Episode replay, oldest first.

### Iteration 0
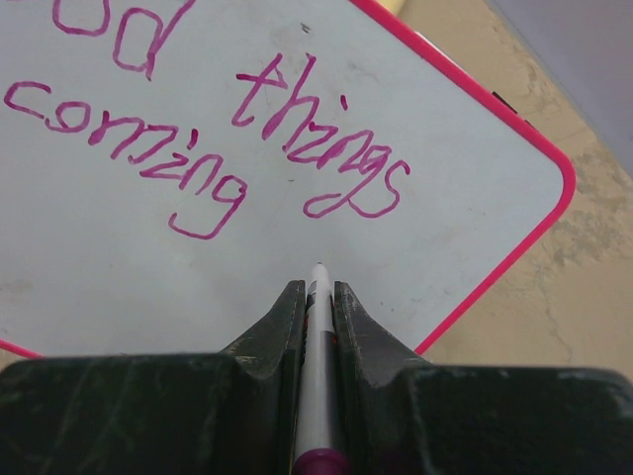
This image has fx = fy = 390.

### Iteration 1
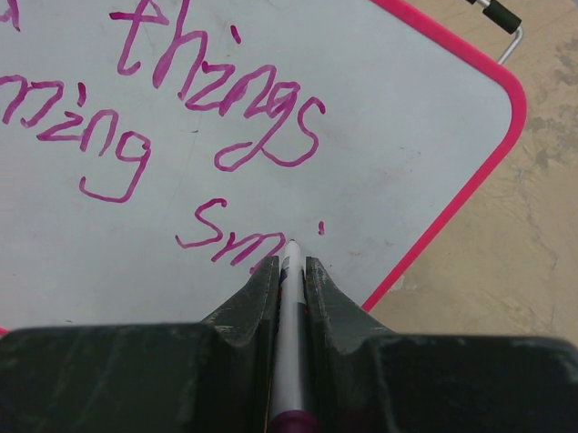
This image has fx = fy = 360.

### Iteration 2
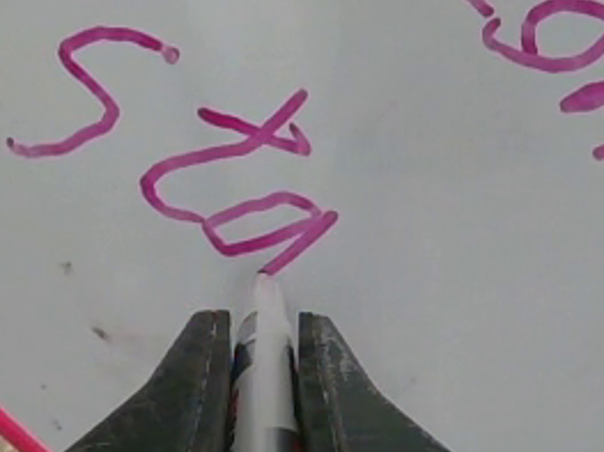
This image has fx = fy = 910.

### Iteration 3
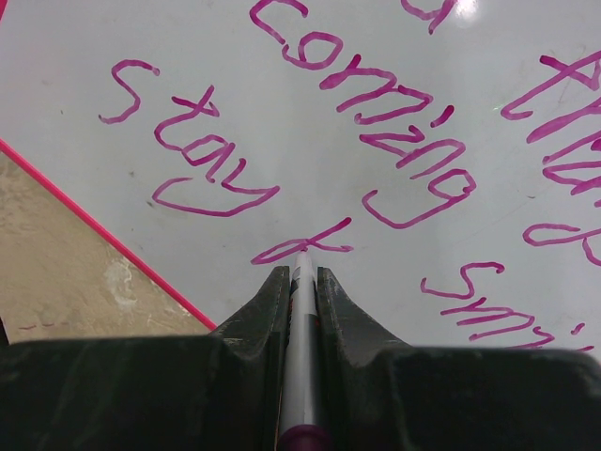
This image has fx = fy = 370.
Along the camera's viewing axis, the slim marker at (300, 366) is 85 mm out.
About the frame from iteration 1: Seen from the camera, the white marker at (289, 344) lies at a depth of 89 mm.
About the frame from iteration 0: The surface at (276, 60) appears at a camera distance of 169 mm.
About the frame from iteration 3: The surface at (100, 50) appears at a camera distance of 154 mm.
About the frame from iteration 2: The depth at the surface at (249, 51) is 162 mm.
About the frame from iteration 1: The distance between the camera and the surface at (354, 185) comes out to 165 mm.
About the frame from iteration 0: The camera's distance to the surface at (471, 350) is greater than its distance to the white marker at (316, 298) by 225 mm.
